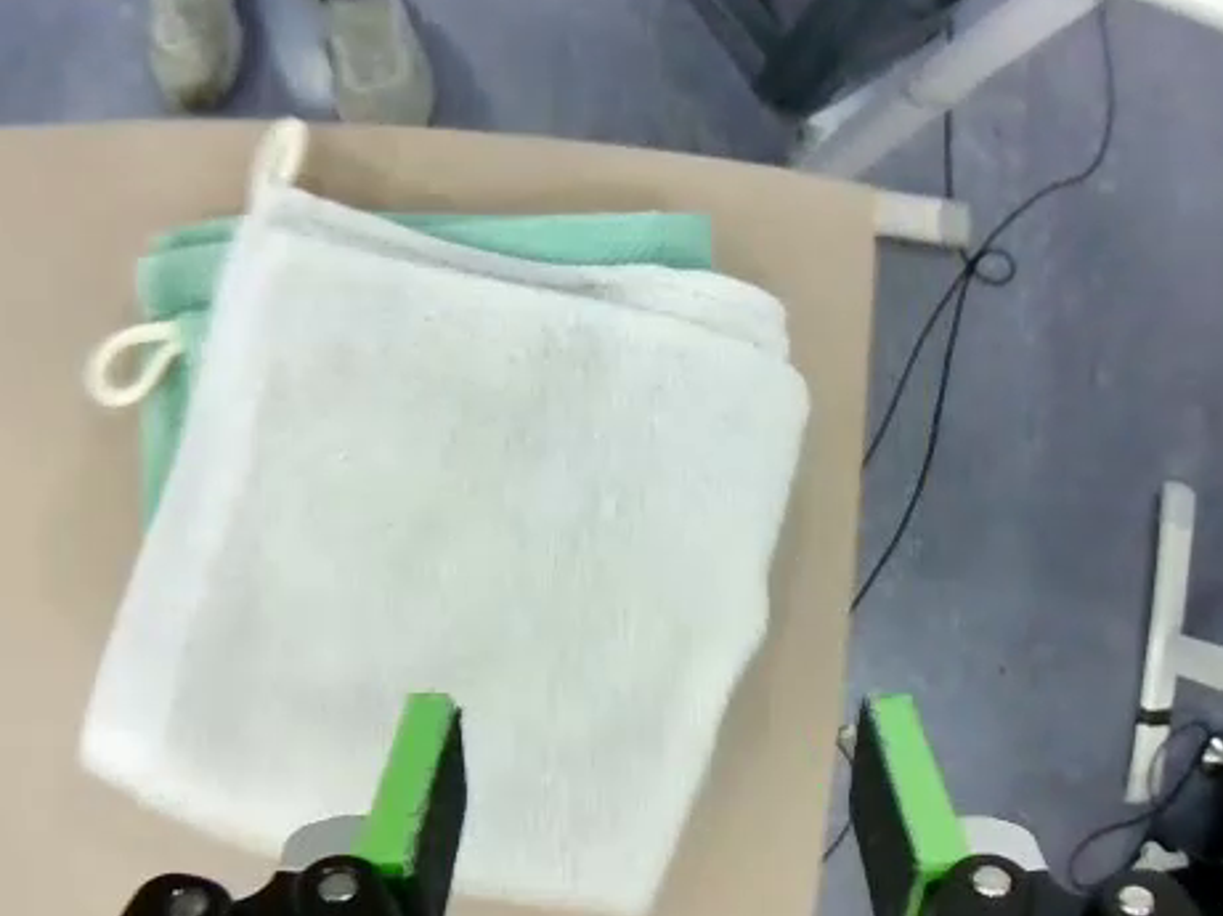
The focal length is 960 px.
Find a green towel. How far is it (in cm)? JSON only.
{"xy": [181, 269], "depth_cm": 27.0}
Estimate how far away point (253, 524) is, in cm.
23.8
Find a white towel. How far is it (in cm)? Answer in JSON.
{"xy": [486, 481], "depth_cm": 24.3}
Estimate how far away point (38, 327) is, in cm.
27.8
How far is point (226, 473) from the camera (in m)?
0.238
